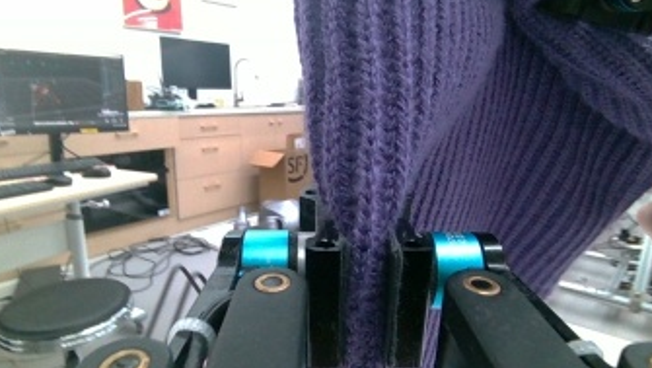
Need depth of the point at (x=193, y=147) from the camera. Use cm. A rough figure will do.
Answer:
294 centimeters from the camera.
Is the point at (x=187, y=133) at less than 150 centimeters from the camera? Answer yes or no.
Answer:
no
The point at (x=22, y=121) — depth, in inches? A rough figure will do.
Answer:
Roughly 61 inches from the viewpoint.
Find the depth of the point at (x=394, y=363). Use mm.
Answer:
It's 92 millimeters away.
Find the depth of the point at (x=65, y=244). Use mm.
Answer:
1785 millimeters from the camera.
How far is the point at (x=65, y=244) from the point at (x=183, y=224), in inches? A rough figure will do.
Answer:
Somewhere around 47 inches.
